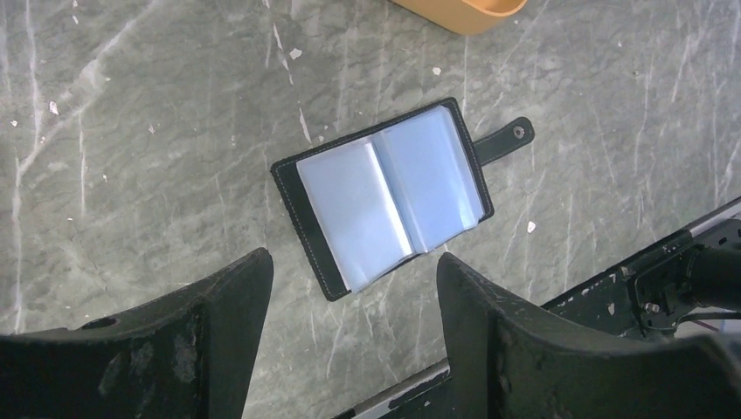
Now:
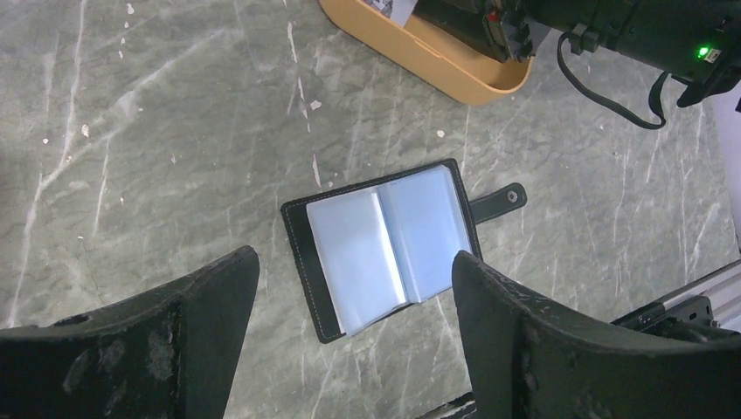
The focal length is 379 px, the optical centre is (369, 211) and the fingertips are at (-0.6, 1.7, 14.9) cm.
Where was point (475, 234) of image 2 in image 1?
[482, 176]
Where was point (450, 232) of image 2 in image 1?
[454, 178]
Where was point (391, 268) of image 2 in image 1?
[393, 221]
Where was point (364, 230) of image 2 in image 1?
[361, 185]
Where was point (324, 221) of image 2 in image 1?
[317, 178]
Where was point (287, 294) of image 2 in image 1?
[288, 256]
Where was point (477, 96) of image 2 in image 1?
[474, 23]
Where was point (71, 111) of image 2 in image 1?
[34, 88]
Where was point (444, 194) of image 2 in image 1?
[444, 137]
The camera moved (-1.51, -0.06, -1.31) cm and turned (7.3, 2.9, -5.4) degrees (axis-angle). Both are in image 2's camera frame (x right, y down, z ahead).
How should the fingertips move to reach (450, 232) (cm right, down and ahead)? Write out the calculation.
Same point in image 1: (454, 178)
Lens distortion: small
Without the rotation = (454, 178) rotated by (-7.3, -2.9, 5.4) degrees = (434, 234)
Disparity in x = 434 - 450 = -16 px
Pixels from centre = 434 - 369 = 65 px
Depth = (focal length · move right - pixels from centre · move ahead) / disparity = (379 · (-1.51) - 65 · (-1.31)) / (-16) = (-572.29 - (-85.15)) / (-16) = -487.14 / (-16) = 30.4 cm
Right of the camera = (x - centre x) · depth / focal length = (450 - 369) · 30.4 / 379 = 6.5 cm
Down from the camera = (y - centre y) · depth / focal length = (232 - 211) · 30.4 / 379 = 1.7 cm
Offset = (right, down, depth) - fingertips = (6.5, 1.7, 30.4) - (-0.6, 1.7, 14.9) = (7.1, 0.0, 15.5) cm
Would closing now pinch that exact spot? no
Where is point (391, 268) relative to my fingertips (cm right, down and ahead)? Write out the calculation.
Same point in image 1: (393, 221)
Lens distortion: small
Without the rotation = (393, 221) rotated by (-7.3, -2.9, 5.4) degrees = (371, 271)
Disparity in x = 371 - 391 = -20 px
Pixels from centre = 371 - 369 = 2 px
Depth = (focal length · move right - pixels from centre · move ahead) / disparity = (379 · (-1.51) - 2 · (-1.31)) / (-20) = (-572.29 - (-2.62)) / (-20) = -569.67 / (-20) = 28.5 cm
Right of the camera = (x - centre x) · depth / focal length = (391 - 369) · 28.5 / 379 = 1.7 cm
Down from the camera = (y - centre y) · depth / focal length = (268 - 211) · 28.5 / 379 = 4.3 cm
Offset = (right, down, depth) - fingertips = (1.7, 4.3, 28.5) - (-0.6, 1.7, 14.9) = (2.3, 2.6, 13.6) cm
Would closing now pinch that exact spot? no
